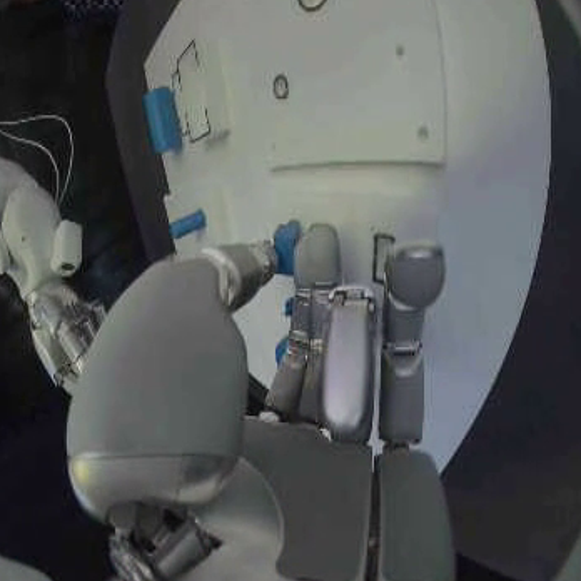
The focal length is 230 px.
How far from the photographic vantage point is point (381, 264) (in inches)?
4.81

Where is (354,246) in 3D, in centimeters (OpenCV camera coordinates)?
(3.8, -2.1, 13.1)

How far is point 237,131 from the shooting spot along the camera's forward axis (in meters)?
0.16

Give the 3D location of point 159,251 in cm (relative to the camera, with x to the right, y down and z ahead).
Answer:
(-29.4, -7.3, 44.9)

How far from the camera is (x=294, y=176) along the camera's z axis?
14.4cm

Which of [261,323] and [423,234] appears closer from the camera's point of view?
[423,234]

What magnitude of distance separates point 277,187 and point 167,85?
0.19 meters

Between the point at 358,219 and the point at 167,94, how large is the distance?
23.4 centimetres

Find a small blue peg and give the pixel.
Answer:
(287, 242)

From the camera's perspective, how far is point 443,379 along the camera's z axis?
0.408 feet

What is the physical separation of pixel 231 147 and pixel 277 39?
0.280 ft

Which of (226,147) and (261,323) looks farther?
(261,323)

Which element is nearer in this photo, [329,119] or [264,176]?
[329,119]

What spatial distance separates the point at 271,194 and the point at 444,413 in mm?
177

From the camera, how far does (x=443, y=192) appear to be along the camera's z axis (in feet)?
0.30

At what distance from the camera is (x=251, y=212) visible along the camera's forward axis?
18.6 centimetres

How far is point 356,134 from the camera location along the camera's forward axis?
0.342ft

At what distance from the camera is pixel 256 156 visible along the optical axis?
0.16 m
